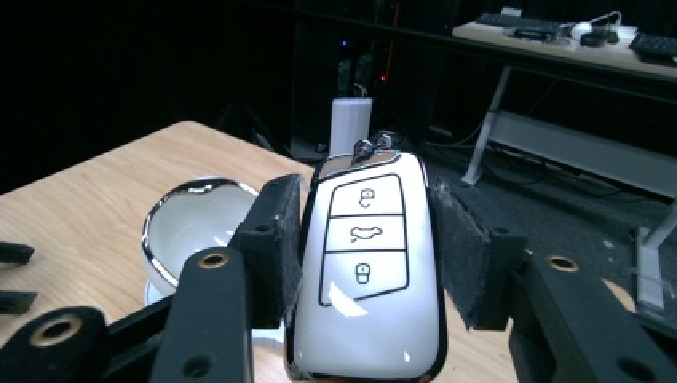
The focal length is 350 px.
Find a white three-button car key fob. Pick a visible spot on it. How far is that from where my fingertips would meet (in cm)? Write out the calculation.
Where the fingertips would meet: at (365, 211), depth ≈ 11.2 cm
White three-button car key fob: at (368, 326), depth ≈ 8.1 cm
Forward = object depth - fingertip depth = 8.1 - 11.2 = -3.1 cm
Right of the fingertips ≈ -0.2 cm
Down from the fingertips ≈ 2.5 cm
Distance = √(forward² + right² + down²) = √((-3.1)² + (-0.2)² + 2.5²) = 4.0 cm
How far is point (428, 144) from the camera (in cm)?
200.8
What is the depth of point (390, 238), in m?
0.092
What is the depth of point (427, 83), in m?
1.728
